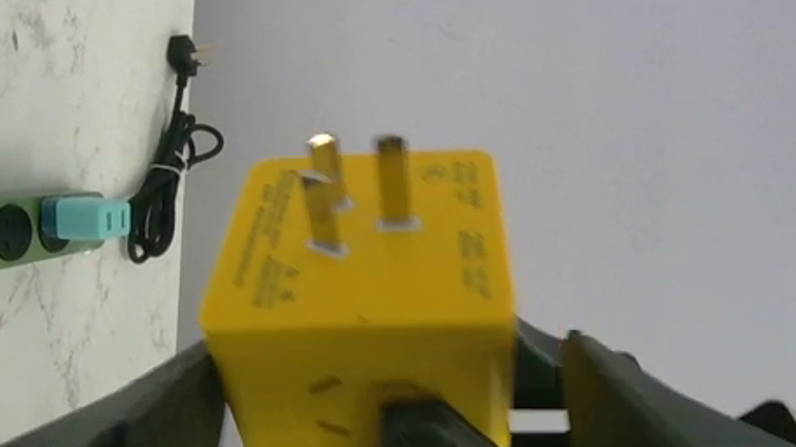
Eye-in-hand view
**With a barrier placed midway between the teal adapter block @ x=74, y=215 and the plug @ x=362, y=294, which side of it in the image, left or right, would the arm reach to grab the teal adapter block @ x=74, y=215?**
left

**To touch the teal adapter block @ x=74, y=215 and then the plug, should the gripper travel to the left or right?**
right

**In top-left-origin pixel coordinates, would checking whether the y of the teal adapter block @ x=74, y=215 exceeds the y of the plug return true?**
no

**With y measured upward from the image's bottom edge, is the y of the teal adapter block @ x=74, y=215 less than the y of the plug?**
no

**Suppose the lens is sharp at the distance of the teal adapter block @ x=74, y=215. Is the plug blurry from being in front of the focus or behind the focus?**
in front of the focus

